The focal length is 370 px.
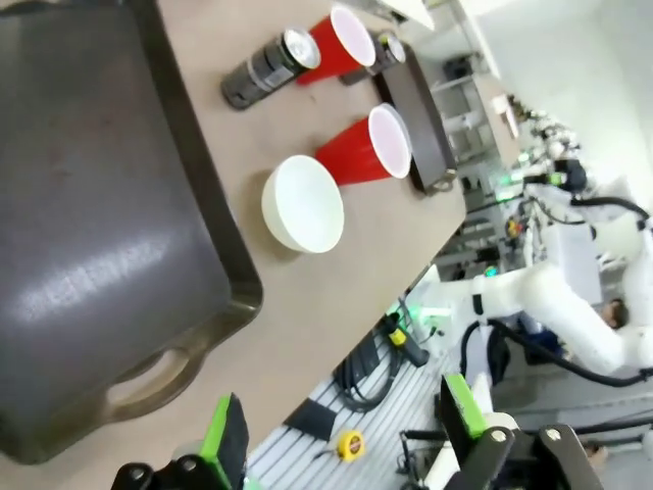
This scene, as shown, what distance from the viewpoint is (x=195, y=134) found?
325 mm

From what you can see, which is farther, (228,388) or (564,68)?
(564,68)

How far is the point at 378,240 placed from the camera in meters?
0.58

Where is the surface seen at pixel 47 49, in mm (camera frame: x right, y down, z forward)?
(-241, -181, 229)

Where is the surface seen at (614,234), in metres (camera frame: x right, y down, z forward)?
(3.325, -0.211, 3.209)

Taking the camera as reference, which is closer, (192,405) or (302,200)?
(192,405)

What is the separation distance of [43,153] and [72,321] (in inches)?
5.33

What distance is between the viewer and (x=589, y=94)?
3307 mm

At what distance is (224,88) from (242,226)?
0.16 meters

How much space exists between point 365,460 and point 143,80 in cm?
77.2

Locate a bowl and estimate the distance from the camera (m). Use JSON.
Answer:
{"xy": [303, 205], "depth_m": 0.409}

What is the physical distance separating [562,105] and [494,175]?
7.591 feet

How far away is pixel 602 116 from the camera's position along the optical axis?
3.29m

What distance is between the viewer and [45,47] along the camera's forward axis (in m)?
0.23

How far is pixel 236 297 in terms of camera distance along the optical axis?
0.36 m

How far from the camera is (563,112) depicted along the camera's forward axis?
360.4cm

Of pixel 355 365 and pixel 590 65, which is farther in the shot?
pixel 590 65

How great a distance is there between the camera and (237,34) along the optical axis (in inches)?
16.41
